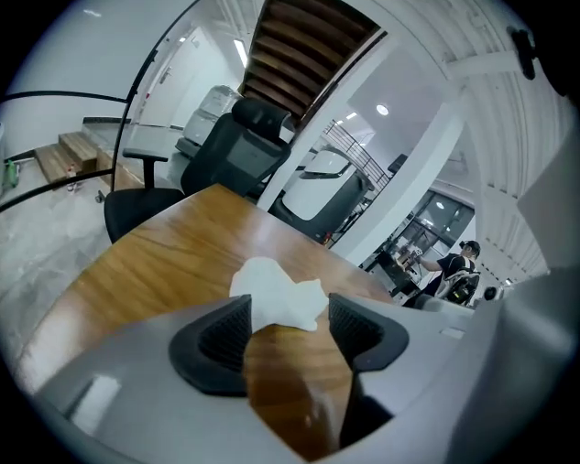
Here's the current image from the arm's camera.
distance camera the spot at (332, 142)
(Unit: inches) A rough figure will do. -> 216 in
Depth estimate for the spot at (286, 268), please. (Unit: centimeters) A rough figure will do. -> 31 cm
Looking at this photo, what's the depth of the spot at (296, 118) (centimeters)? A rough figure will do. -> 206 cm
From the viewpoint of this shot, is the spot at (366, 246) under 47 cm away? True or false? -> false
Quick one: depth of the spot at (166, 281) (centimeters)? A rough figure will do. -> 13 cm
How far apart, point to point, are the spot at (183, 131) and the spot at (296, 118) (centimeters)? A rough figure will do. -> 184 cm
